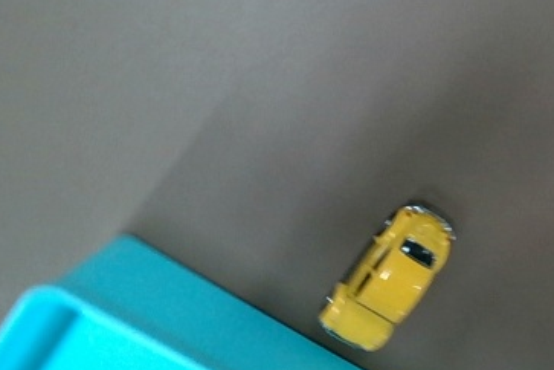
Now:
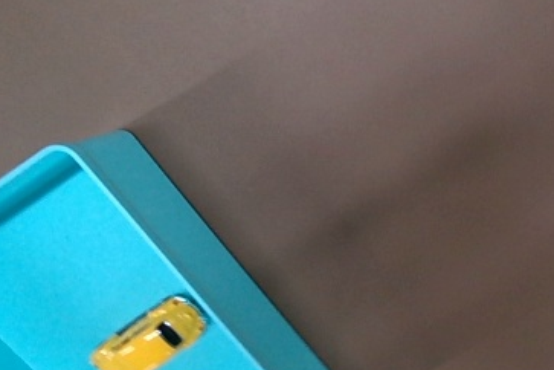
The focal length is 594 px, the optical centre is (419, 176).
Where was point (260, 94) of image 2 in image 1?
[264, 132]
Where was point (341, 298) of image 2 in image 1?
[446, 338]
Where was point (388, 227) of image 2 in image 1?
[473, 234]
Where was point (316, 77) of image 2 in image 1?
[324, 86]
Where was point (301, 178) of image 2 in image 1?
[350, 214]
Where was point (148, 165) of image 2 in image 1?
[164, 267]
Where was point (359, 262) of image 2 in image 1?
[453, 288]
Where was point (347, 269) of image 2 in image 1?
[441, 302]
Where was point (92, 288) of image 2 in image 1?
out of view
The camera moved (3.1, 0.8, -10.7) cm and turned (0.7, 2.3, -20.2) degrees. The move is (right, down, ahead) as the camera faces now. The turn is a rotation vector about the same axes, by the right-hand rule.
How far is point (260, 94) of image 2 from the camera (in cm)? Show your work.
Same point in image 1: (264, 132)
Lens distortion: small
Corrected for the turn = (264, 132) rotated by (-0.7, -2.3, 20.2) degrees = (263, 83)
Parallax in y = 83 − 94 = -11 px
Pixels from centre = 83 − 176 = -93 px
Depth = (focal length × move down − pixels from centre × move ahead) ÷ parallax = (594 × 0.8 − (-93) × (-10.7)) ÷ (-11) = (475.2 − 995.1) ÷ (-11) = -519.9 ÷ (-11) = 47.3 cm
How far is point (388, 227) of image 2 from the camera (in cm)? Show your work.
Same point in image 1: (473, 234)
Lens distortion: small
Corrected for the turn = (473, 234) rotated by (-0.7, -2.3, 20.2) degrees = (425, 252)
Parallax in x = 425 − 388 = 37 px
Pixels from centre = 425 − 419 = 6 px
Depth = (focal length × move right − pixels from centre × move ahead) ÷ parallax = (594 × 3.1 − 6 × (-10.7)) ÷ 37 = (1841.4 − (-64.2)) ÷ 37 = 1905.6 ÷ 37 = 51.5 cm
